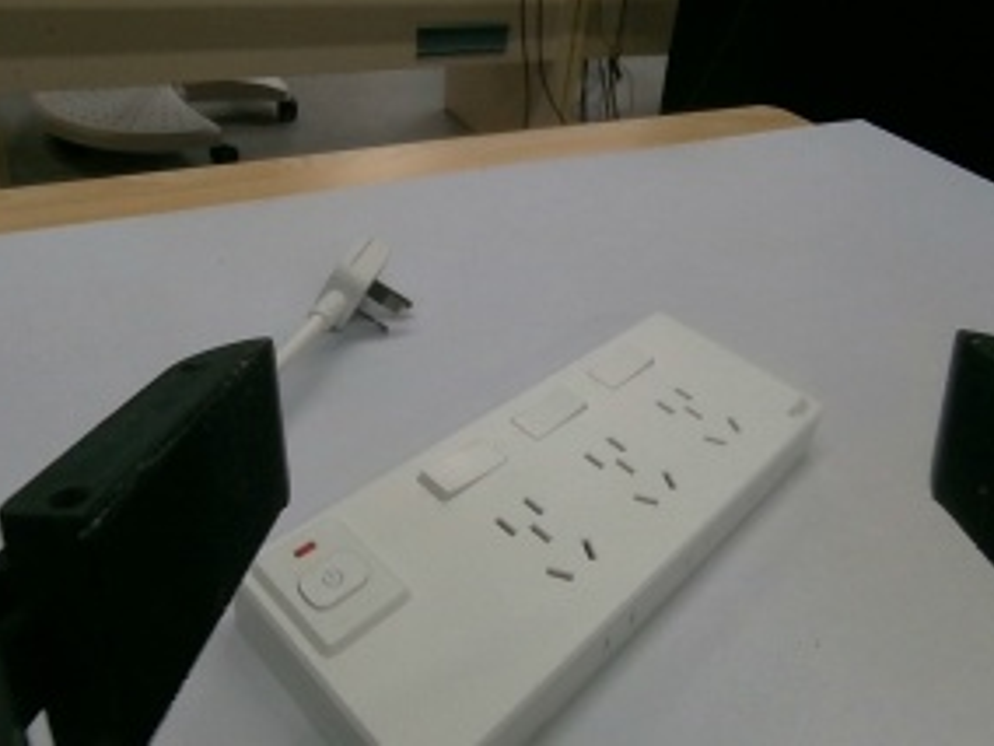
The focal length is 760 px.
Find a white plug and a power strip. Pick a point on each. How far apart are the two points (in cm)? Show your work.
White plug: at (355, 295), depth ≈ 33.3 cm
Power strip: at (439, 607), depth ≈ 21.3 cm
Offset across the image ≈ 10.5 cm
Depth offset = 33.3 − 21.3 = 12.0 cm
Total distance = √(offset across the image² + depth offset²) = √(10.5² + 12.0²) = 15.9 cm
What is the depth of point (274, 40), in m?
1.424
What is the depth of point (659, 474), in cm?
26.5
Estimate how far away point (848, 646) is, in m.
0.247
